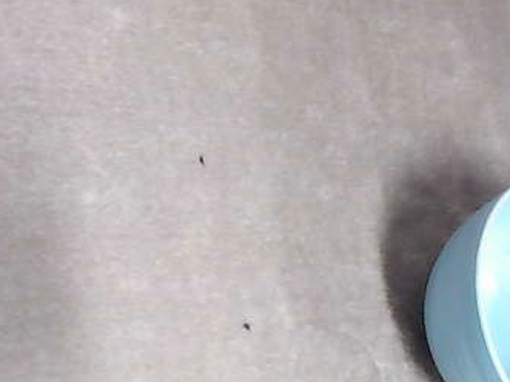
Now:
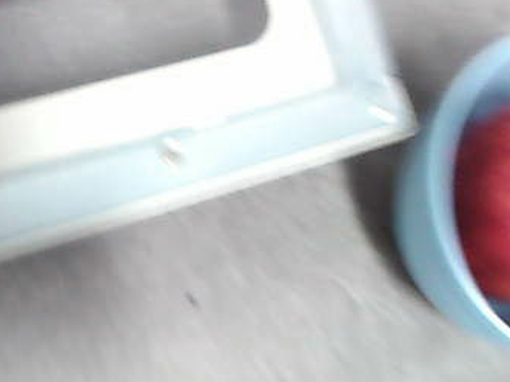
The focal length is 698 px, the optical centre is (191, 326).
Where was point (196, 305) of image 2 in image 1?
[247, 329]
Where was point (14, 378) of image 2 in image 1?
[81, 353]
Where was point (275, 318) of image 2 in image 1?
[310, 363]
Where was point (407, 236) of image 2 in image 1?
[436, 314]
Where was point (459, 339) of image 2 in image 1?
out of view
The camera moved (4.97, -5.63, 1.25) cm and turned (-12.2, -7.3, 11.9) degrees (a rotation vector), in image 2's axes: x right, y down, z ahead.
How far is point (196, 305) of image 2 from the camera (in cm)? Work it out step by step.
In image 1: (247, 329)
Lens distortion: small
Corrected for the turn = (247, 329) rotated by (12.2, 7.3, -11.9) degrees = (324, 156)
Disparity in y = 156 − 305 = -149 px
Pixels from centre = 156 − 326 = -170 px
Depth = (focal length × move down − pixels from centre × move ahead) / disparity = (698 × (-5.63) − (-170) × 1.25) / (-149) = (-3929.74 − (-212.5)) / (-149) = -3717.24 / (-149) = 24.9 cm
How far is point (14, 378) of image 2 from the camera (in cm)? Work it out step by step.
In image 1: (81, 353)
Lens distortion: small
Corrected for the turn = (81, 353) rotated by (12.2, 7.3, -11.9) degrees = (162, 218)
Disparity in y = 218 − 378 = -160 px
Pixels from centre = 218 − 326 = -108 px
Depth = (focal length × move down − pixels from centre × move ahead) / disparity = (698 × (-5.63) − (-108) × 1.25) / (-160) = (-3929.74 − (-135)) / (-160) = -3794.74 / (-160) = 23.7 cm
